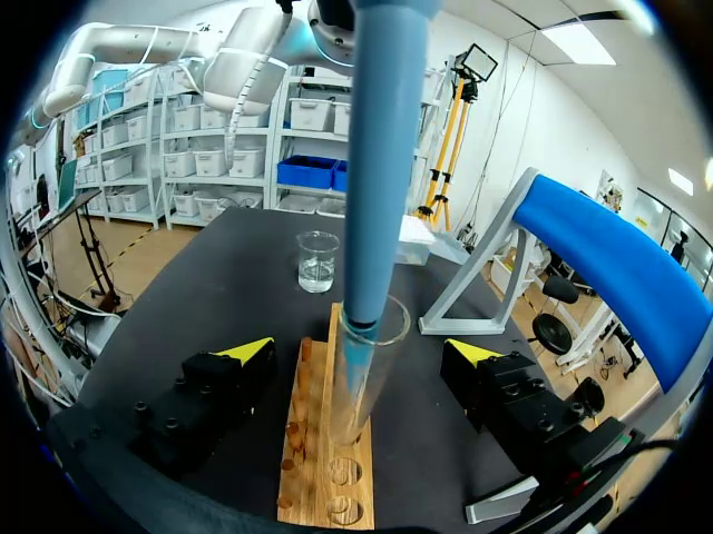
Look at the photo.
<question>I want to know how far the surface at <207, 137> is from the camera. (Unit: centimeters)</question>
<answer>~175.1 cm.</answer>
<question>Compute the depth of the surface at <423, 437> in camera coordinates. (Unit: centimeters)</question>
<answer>~19.5 cm.</answer>
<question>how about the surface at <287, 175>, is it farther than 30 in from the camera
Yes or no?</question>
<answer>Yes.</answer>
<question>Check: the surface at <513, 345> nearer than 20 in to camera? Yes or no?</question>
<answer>Yes.</answer>
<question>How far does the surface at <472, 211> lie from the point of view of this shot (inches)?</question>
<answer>~93.7 in.</answer>
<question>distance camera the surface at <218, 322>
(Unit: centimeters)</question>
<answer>~27.9 cm.</answer>
